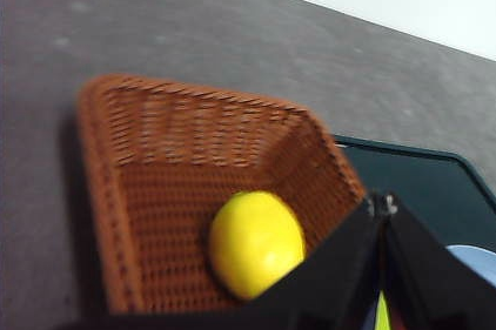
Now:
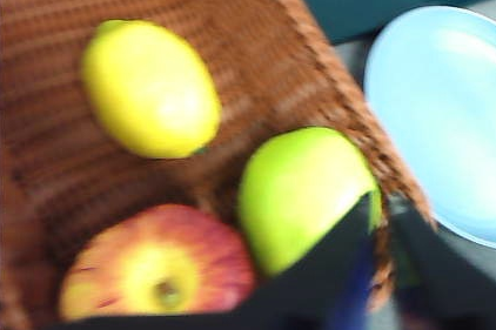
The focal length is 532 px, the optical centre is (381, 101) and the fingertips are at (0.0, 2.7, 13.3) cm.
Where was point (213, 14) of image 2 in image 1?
[300, 215]
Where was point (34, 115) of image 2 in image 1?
[165, 257]
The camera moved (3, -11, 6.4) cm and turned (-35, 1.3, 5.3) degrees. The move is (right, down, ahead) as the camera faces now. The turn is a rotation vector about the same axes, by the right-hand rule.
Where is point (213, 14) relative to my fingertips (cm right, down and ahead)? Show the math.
In image 1: (300, 215)
Lens distortion: small
Without the rotation = (300, 215) rotated by (35, -1.3, -5.3) degrees = (278, -115)
Disparity in y = -115 - 14 = -129 px
Pixels from centre = -115 - 101 = -216 px
Depth = (focal length · move down - pixels from centre · move ahead) / disparity = (532 · (-11) - (-216) · 6.4) / (-129) = (-5852 - (-1382.4)) / (-129) = -4469.6 / (-129) = 34.6 cm
Right of the camera = (x - centre x) · depth / focal length = (213 - 381) · 34.6 / 532 = -10.9 cm
Down from the camera = (y - centre y) · depth / focal length = (14 - 101) · 34.6 / 532 = -5.7 cm
Offset = (right, down, depth) - fingertips = (-10.9, -5.7, 34.6) - (0.0, 2.7, 13.3) = (-10.9, -8.4, 21.3) cm
If I closed now, would that point be between the fingertips? no
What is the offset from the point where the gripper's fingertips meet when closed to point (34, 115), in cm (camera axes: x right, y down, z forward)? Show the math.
In image 1: (165, 257)
Lens distortion: small
Without the rotation = (165, 257) rotated by (35, -1.3, -5.3) degrees = (150, -57)
Disparity in y = -57 - 115 = -172 px
Pixels from centre = -57 - 101 = -158 px
Depth = (focal length · move down - pixels from centre · move ahead) / disparity = (532 · (-11) - (-158) · 6.4) / (-172) = (-5852 - (-1011.2)) / (-172) = -4840.8 / (-172) = 28.1 cm
Right of the camera = (x - centre x) · depth / focal length = (34 - 381) · 28.1 / 532 = -18.3 cm
Down from the camera = (y - centre y) · depth / focal length = (115 - 101) · 28.1 / 532 = 0.7 cm
Offset = (right, down, depth) - fingertips = (-18.3, 0.7, 28.1) - (0.0, 2.7, 13.3) = (-18.3, -2.0, 14.8) cm
If I closed now, would that point be between the fingertips? no
